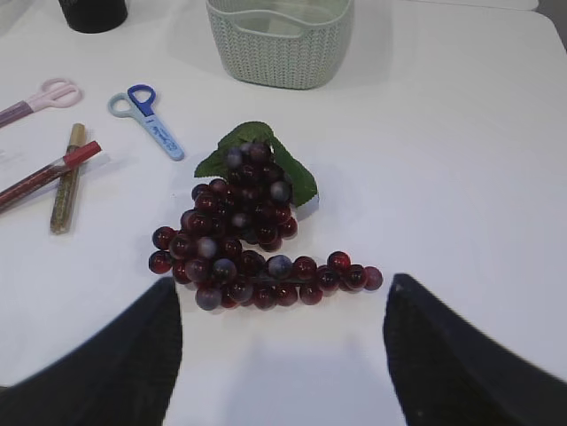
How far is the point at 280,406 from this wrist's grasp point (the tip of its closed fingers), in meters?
0.22

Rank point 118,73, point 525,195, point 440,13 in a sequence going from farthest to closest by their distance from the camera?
1. point 440,13
2. point 118,73
3. point 525,195

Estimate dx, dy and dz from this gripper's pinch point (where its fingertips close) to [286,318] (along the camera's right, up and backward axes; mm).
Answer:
(2, -71, -224)

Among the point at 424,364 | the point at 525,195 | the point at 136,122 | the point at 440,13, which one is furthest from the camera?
the point at 440,13

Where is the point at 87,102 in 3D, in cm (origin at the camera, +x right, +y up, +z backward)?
(-22.2, 10.5, -49.0)

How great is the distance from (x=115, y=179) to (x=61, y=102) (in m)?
0.13

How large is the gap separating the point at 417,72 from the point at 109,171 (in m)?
0.37

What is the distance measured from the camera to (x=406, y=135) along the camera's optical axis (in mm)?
469

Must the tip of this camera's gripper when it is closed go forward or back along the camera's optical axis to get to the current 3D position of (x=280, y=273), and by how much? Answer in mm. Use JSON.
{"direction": "forward", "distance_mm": 207}

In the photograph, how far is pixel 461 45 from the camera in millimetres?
567

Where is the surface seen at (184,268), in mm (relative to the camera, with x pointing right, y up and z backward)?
(-75, -54, -324)

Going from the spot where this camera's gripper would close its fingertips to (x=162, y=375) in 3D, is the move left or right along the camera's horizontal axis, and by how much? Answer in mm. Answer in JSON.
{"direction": "left", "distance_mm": 27}

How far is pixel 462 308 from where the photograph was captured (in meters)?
0.35

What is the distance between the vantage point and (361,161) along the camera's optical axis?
0.45 m

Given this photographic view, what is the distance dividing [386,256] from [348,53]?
29.1 cm

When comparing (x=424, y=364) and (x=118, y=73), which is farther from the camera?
(x=118, y=73)

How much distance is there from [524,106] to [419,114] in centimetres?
12.4

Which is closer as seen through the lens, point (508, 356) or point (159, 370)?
point (508, 356)

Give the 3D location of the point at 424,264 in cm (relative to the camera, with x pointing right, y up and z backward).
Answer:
(12.0, -5.9, -37.6)

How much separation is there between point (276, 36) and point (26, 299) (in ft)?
1.08

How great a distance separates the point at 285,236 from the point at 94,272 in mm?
163

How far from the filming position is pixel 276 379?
318mm

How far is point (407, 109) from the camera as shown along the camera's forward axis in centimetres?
49.4

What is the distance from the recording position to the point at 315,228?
1.299 ft

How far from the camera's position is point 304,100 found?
0.50 metres

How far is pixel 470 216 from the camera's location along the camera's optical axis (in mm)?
407

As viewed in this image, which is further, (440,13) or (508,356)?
(440,13)
